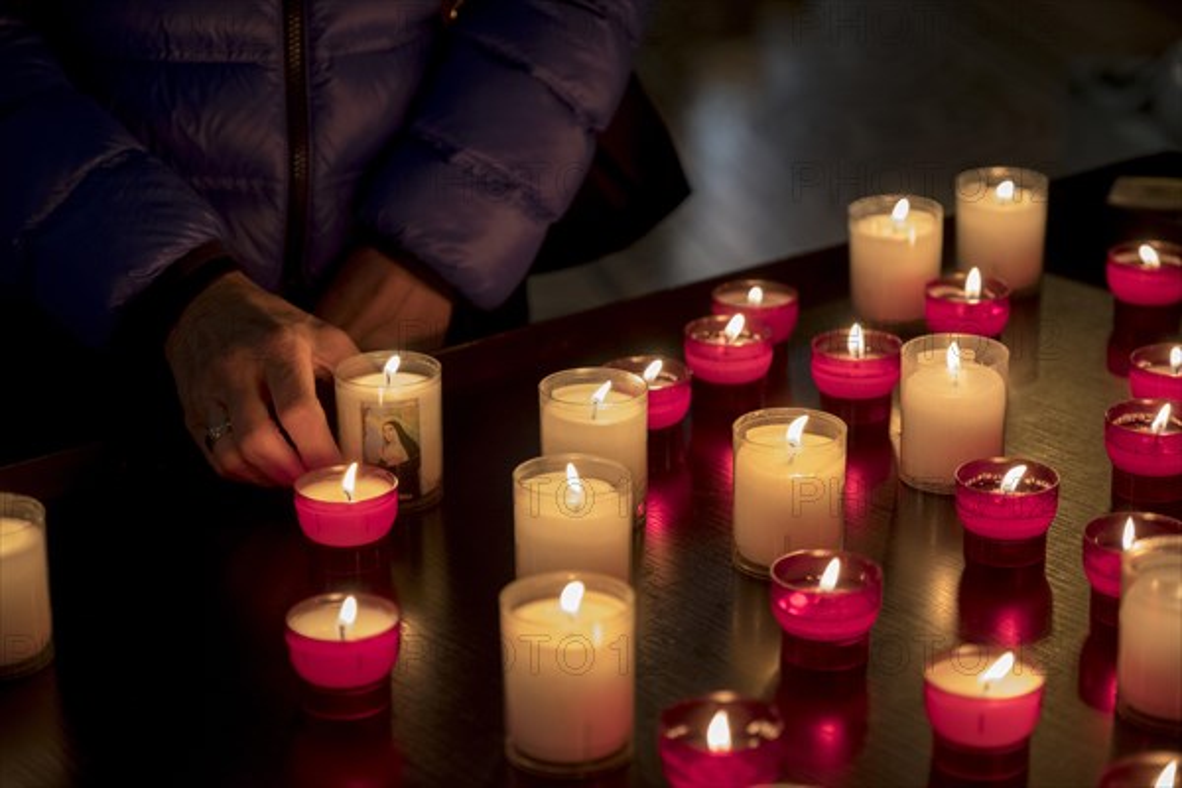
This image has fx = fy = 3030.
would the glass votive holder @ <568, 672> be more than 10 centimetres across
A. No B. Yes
A
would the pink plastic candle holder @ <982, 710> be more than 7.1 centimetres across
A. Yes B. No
B
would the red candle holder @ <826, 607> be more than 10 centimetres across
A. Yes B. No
B
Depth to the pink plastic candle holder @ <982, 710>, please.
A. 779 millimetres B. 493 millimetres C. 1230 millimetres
C
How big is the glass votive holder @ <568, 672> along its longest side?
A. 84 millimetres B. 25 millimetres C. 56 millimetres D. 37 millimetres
A
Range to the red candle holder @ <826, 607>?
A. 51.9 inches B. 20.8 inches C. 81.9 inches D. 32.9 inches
A
